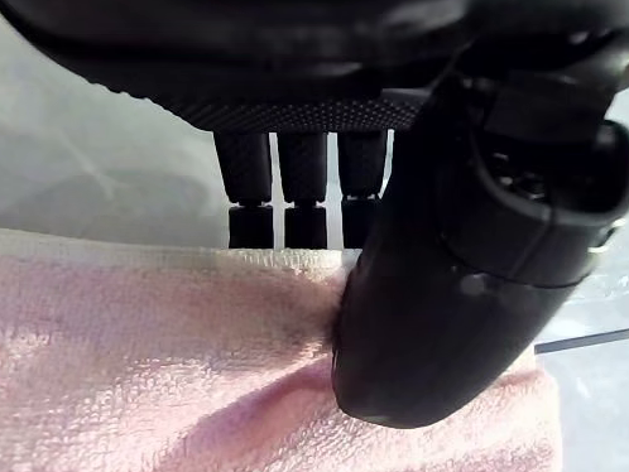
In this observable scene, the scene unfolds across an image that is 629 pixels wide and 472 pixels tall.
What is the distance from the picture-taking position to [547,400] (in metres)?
0.12

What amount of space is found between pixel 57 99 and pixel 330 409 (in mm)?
187

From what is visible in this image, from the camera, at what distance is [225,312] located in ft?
0.30

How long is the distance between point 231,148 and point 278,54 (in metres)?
0.07

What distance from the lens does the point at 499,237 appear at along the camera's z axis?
2.03 inches

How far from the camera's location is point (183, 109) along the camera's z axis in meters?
0.07

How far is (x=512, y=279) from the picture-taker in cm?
5.5

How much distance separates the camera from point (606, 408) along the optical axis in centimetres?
20.4

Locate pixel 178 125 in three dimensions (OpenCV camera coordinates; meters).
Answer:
(-0.064, -0.053, 0.196)

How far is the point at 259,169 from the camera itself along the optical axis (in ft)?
0.39

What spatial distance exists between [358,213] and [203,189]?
0.339 ft

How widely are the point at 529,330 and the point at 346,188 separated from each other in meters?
0.07

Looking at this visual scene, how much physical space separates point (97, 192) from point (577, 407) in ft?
0.91

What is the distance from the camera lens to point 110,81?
54 millimetres

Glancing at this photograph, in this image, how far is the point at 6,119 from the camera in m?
0.19

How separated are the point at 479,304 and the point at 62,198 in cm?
19.5

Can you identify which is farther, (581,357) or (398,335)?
(581,357)

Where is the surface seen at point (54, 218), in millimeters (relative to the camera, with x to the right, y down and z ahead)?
(-117, -7, 191)

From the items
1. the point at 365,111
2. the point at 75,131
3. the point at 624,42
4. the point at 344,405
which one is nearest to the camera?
the point at 624,42

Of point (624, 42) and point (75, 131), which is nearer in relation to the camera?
point (624, 42)

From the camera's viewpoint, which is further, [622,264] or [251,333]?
[622,264]

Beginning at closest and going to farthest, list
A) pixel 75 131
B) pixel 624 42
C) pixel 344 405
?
pixel 624 42, pixel 344 405, pixel 75 131

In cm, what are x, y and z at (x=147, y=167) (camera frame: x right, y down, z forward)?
(-7.8, -3.2, 19.4)
